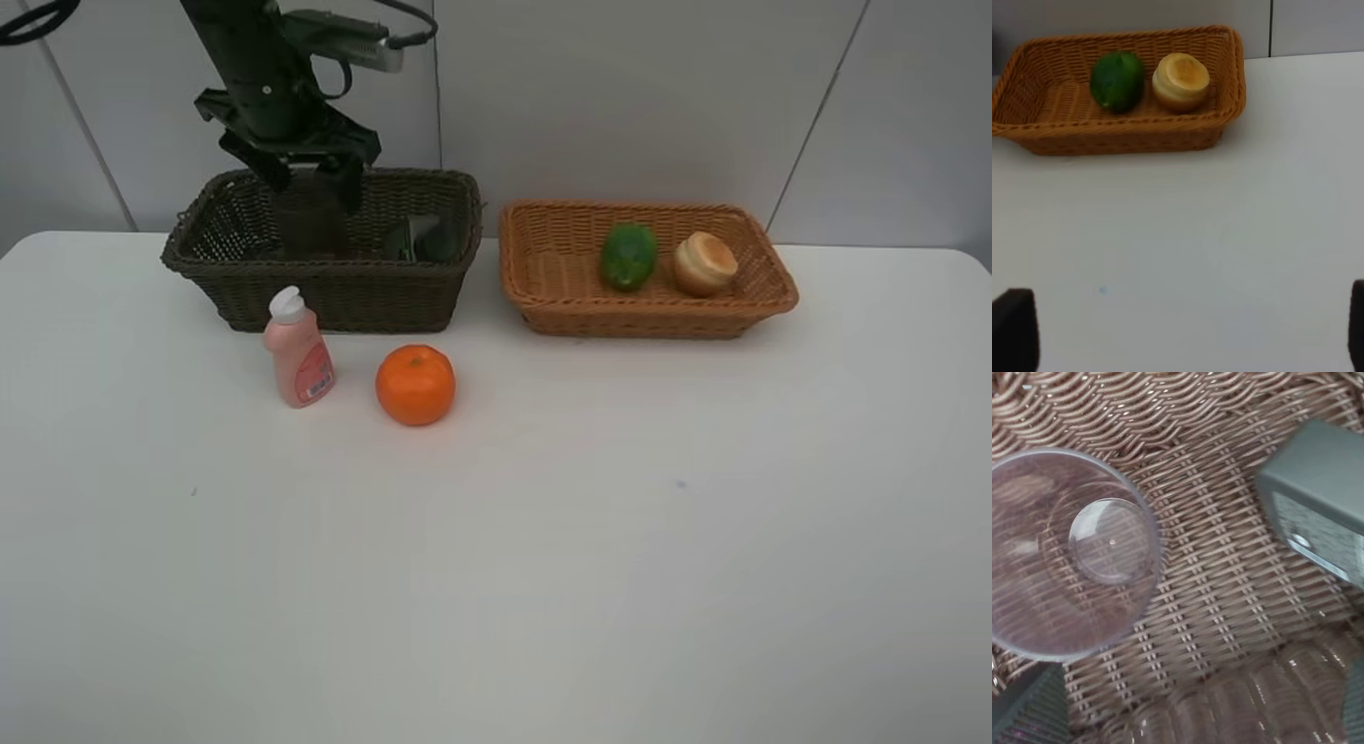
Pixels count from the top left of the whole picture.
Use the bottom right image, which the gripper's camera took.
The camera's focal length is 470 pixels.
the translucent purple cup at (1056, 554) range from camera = 24.5 cm
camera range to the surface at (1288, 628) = 25.1 cm
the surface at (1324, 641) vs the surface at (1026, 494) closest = the surface at (1026, 494)
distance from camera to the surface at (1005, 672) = 26.1 cm
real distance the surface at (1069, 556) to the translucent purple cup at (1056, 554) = 1.3 cm
